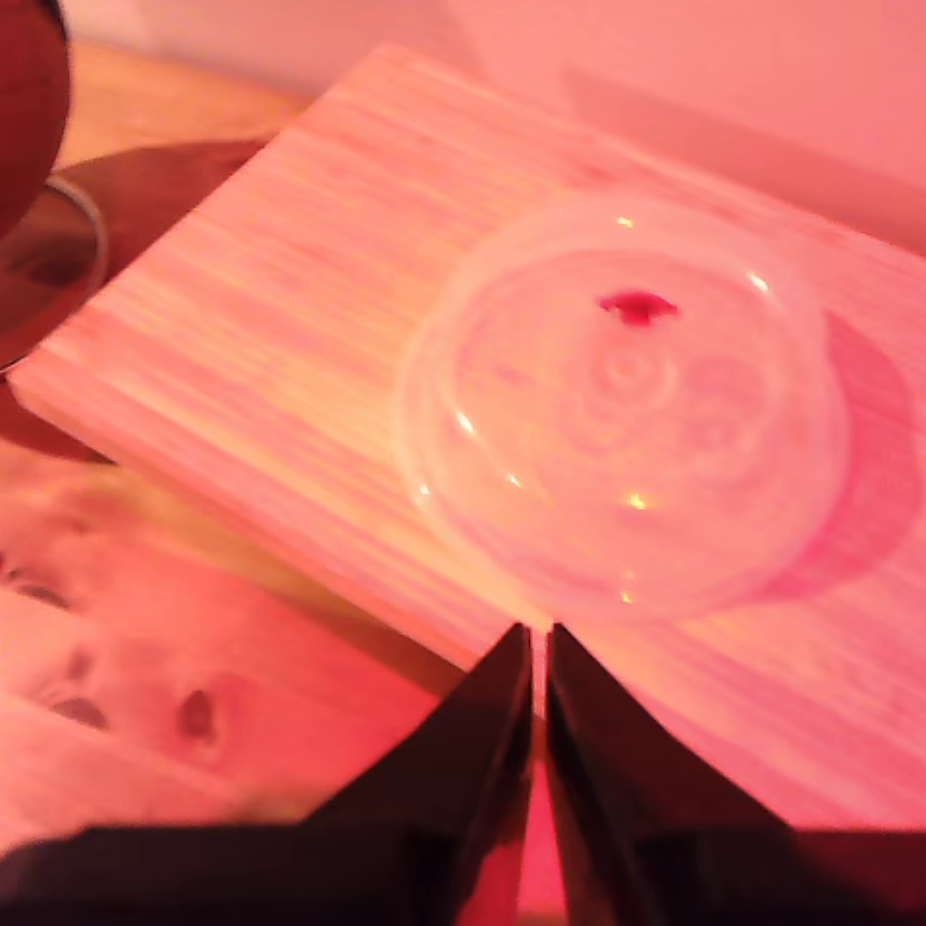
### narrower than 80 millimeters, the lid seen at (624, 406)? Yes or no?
No.

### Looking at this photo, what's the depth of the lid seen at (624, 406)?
14.0 inches.

